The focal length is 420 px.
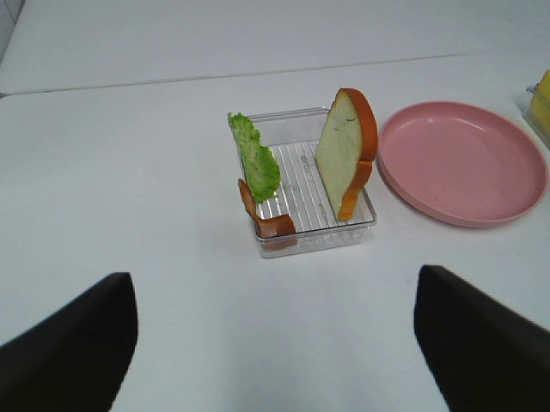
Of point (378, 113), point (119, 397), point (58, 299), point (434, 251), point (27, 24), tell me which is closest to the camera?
point (119, 397)

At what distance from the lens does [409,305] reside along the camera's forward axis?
0.445 metres

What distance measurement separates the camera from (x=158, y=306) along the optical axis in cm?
43.5

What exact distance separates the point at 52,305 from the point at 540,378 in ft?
1.503

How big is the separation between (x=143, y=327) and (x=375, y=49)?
58.8 cm

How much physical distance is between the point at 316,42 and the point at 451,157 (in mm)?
327

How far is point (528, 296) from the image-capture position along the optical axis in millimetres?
457

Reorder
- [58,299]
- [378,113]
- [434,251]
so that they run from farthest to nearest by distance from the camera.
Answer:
[378,113]
[434,251]
[58,299]

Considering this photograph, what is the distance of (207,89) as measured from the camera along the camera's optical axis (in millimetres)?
663

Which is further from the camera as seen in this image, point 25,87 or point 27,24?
point 27,24

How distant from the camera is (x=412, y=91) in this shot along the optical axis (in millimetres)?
677

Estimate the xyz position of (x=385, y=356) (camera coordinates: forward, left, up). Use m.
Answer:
(0.411, -0.108, -0.163)

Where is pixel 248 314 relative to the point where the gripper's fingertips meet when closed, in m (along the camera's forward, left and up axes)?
(0.312, 0.025, -0.098)

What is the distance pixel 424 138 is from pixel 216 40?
15.57 inches

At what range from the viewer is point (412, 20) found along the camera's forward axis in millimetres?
816

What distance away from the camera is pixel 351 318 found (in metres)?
0.434

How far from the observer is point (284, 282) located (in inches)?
17.98

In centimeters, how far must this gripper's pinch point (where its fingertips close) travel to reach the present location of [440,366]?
4.6

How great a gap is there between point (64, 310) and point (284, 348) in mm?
348

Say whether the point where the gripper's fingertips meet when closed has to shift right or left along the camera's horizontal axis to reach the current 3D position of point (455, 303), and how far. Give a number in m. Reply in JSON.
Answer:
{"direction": "right", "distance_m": 0.042}

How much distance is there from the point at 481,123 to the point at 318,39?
31.8cm

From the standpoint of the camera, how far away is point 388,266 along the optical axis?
474 mm

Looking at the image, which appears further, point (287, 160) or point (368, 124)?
point (287, 160)

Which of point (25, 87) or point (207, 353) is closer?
point (207, 353)

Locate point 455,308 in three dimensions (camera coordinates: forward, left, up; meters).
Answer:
(0.098, -0.042, -0.028)

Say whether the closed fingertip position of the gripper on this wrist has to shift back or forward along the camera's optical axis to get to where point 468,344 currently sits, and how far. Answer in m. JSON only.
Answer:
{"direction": "back", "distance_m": 0.028}

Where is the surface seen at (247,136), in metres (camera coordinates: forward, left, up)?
(0.537, 0.033, 0.065)
